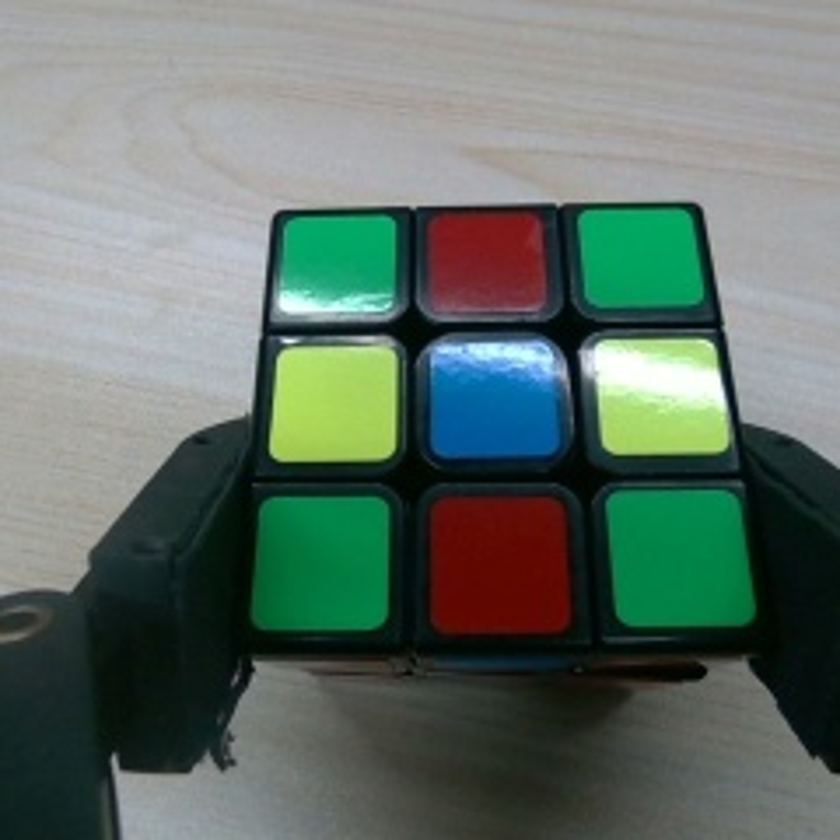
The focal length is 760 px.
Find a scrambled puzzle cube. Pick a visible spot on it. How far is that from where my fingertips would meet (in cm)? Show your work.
Where the fingertips would meet: at (478, 463), depth ~ 11.2 cm
Scrambled puzzle cube: at (498, 530), depth ~ 8.1 cm
Forward = object depth - fingertip depth = 8.1 - 11.2 = -3.1 cm
Right of the fingertips ~ 0.0 cm
Down from the fingertips ~ 0.5 cm
Total distance = sqrt(forward**2 + right**2 + down**2) = sqrt((-3.1)**2 + 0.0**2 + 0.5**2) = 3.1 cm
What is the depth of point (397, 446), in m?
0.085
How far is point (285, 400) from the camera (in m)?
0.088
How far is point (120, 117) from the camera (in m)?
0.180
